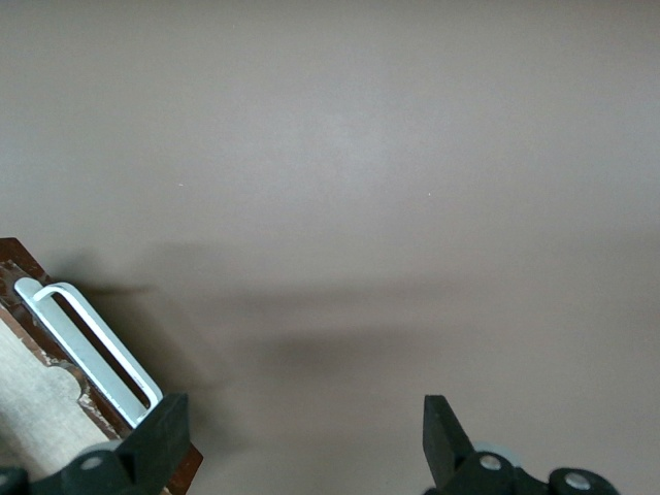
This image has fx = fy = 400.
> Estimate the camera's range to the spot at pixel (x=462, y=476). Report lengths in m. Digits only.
0.099
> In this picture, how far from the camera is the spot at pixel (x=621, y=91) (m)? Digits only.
0.511
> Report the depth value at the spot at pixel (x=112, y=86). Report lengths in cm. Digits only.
51.6
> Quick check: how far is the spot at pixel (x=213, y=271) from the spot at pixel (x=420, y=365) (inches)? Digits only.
12.5
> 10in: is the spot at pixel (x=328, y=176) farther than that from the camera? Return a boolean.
True
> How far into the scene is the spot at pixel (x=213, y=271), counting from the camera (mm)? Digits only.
552
